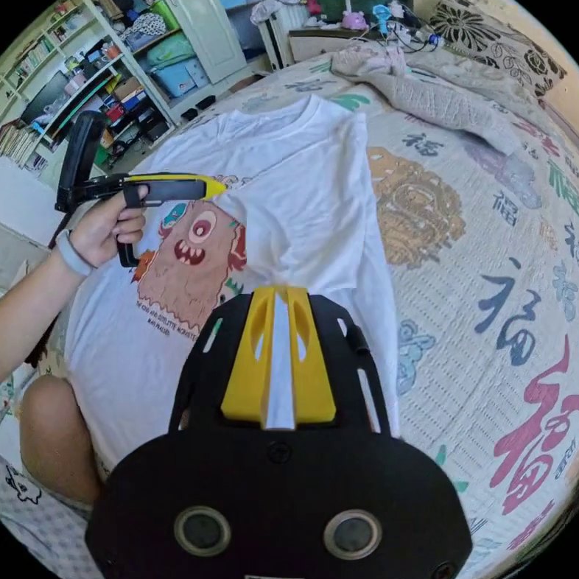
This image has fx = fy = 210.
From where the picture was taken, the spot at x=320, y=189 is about 234 mm away.
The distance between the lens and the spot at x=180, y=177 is 189 mm.
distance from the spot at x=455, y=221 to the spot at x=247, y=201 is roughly 258 mm
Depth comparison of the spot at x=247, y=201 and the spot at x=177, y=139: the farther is the spot at x=177, y=139.
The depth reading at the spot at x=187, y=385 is 64 mm.
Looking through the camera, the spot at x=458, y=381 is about 141 mm away.
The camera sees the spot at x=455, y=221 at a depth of 188 mm.
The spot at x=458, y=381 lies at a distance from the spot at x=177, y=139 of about 660 mm.
